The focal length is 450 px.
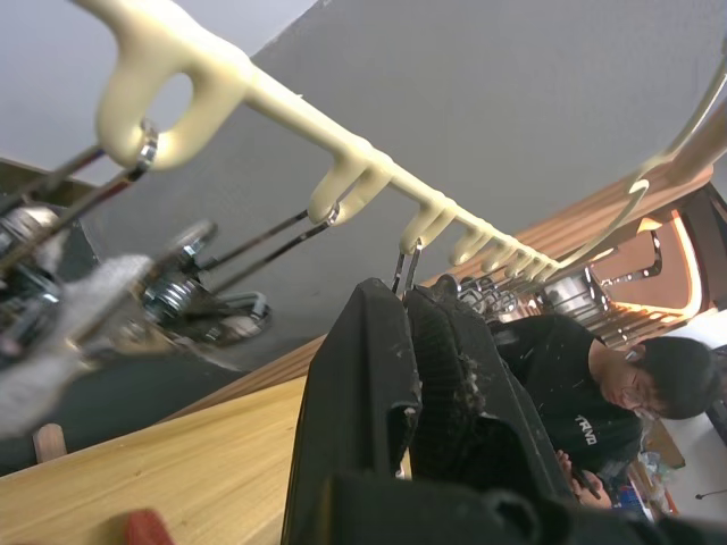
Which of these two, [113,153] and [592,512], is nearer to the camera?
[592,512]

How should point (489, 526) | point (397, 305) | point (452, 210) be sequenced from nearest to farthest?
1. point (489, 526)
2. point (397, 305)
3. point (452, 210)

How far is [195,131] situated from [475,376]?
0.07 metres

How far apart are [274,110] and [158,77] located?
0.02 m

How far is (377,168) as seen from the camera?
13.1 cm

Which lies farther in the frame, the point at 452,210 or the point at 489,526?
the point at 452,210

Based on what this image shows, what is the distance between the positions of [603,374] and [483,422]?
3.637 ft

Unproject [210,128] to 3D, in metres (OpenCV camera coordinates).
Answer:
(-0.030, -0.028, 0.088)

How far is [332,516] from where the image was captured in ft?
0.15

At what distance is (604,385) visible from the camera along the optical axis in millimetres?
1017

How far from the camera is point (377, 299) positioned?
0.08m

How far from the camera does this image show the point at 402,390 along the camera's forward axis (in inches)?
2.51

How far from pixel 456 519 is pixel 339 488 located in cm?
1.3

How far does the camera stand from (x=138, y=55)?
0.07m

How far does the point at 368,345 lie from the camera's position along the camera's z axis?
69 mm

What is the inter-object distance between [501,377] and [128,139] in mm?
79

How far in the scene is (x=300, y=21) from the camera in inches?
36.00

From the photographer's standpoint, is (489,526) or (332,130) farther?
(332,130)

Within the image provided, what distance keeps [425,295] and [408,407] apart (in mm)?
27

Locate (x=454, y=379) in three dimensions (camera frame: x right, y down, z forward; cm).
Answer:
(1.4, 1.6, 6.8)

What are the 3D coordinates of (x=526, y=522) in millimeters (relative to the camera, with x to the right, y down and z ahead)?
(18, 27, 49)

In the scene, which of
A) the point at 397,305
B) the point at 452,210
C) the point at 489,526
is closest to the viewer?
the point at 489,526

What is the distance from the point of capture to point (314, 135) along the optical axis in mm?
103
